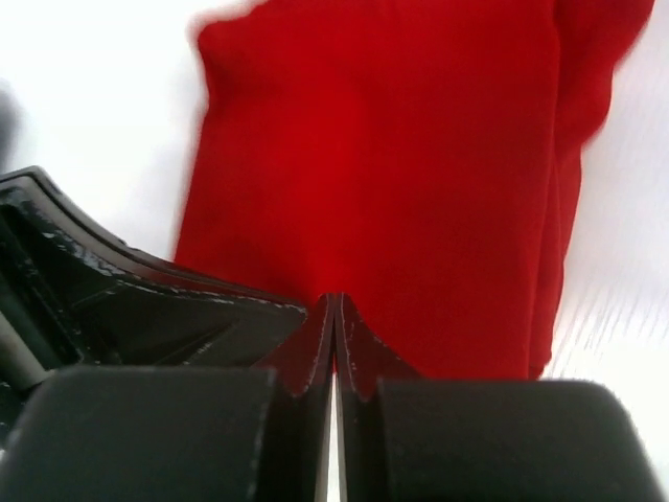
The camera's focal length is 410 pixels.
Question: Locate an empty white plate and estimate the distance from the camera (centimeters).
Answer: I can't find the empty white plate in this picture.

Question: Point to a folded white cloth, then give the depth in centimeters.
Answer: I can't answer that: there isn't a folded white cloth in the photo.

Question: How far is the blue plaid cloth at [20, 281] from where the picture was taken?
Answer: This photo doesn't show any blue plaid cloth.

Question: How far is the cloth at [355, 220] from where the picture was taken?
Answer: The cloth at [355, 220] sits about 21.5 cm away.

